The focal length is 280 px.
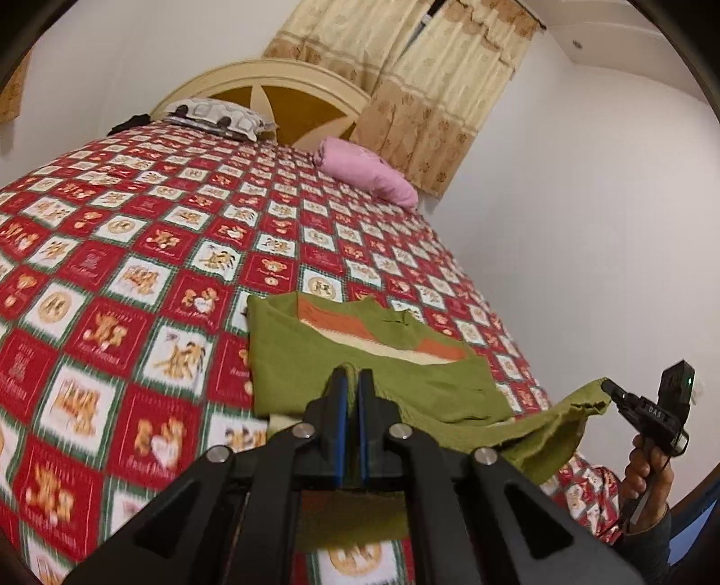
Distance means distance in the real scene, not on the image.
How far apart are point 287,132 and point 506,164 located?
1655 millimetres

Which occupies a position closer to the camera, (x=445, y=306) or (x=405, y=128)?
(x=445, y=306)

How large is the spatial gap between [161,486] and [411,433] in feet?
0.712

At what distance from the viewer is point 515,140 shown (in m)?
1.546

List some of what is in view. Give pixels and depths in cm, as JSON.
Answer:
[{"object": "sweater", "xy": [315, 347], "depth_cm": 33.5}, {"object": "bedspread", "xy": [135, 252], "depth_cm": 31.1}]

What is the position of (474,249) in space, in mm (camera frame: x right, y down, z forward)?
(1029, -482, 2104)

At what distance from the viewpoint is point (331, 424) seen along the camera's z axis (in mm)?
83

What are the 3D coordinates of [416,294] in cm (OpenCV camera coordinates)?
(15.0, -3.1, 62.2)

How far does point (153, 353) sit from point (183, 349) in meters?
0.036

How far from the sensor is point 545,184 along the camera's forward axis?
4.530 feet

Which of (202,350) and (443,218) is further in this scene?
(443,218)

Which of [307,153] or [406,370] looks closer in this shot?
[406,370]

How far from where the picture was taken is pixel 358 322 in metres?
0.437

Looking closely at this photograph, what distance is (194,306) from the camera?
0.314 m

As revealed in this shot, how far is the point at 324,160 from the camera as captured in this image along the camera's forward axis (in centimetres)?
114.5

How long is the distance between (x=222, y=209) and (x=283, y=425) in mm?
478

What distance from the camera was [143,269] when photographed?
0.994 ft

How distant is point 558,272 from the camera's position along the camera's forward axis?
128.4 cm
